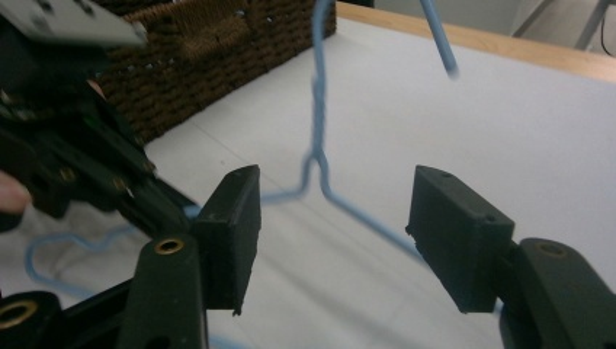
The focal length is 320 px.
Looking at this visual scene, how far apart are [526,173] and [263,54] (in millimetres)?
301

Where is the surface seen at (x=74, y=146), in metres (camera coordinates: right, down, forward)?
(-0.131, -0.016, 0.176)

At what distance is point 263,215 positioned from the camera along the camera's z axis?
0.817 feet

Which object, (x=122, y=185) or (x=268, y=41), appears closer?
(x=122, y=185)

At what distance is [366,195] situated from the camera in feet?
0.822

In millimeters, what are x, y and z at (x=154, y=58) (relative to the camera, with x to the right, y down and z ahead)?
(-143, -108, 294)

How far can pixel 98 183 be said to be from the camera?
0.163m

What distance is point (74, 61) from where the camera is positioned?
0.507 ft

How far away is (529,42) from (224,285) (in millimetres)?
510

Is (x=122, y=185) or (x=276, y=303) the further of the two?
(x=276, y=303)

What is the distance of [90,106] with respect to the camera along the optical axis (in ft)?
0.601

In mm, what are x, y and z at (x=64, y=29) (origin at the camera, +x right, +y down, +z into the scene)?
(-111, -66, 144)

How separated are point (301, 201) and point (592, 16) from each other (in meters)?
1.750

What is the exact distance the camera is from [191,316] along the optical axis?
0.049 m

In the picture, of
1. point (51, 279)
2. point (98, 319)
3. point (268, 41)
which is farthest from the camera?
point (268, 41)

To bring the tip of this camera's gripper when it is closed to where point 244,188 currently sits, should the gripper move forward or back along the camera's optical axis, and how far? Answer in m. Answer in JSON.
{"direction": "back", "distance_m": 0.026}

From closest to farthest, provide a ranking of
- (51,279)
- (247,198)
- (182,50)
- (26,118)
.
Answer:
1. (247,198)
2. (26,118)
3. (51,279)
4. (182,50)

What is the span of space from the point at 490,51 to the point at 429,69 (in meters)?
0.122

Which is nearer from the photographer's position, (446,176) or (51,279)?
(446,176)

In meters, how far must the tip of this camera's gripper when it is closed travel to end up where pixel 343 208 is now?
0.135

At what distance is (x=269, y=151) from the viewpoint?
0.298 meters

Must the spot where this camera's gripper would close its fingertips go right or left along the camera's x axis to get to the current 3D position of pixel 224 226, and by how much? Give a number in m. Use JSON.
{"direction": "left", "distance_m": 0.027}

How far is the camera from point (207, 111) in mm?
356

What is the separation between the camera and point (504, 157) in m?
0.260

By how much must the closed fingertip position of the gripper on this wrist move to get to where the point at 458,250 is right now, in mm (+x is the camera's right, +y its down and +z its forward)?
(28, 12, -35)

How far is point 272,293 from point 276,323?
20mm

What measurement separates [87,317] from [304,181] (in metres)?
0.212
